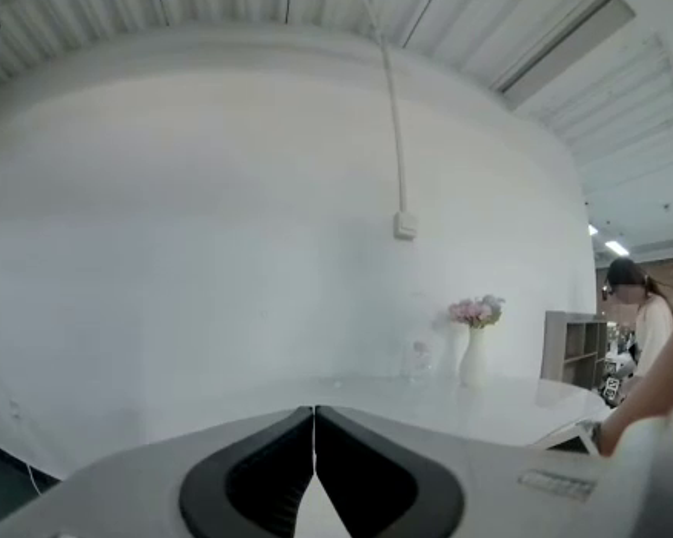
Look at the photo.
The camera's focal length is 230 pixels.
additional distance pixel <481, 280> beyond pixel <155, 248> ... 12.1 inches
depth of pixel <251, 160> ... 32.6 inches
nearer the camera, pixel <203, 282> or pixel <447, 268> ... pixel <203, 282>
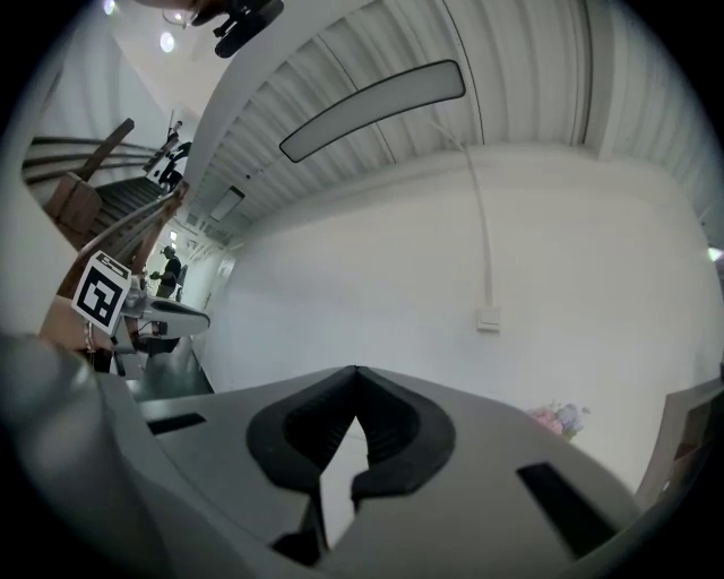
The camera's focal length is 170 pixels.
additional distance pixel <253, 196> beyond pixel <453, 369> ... 59.2 inches
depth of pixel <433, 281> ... 30.0 inches
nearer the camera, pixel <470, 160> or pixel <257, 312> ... pixel <470, 160>
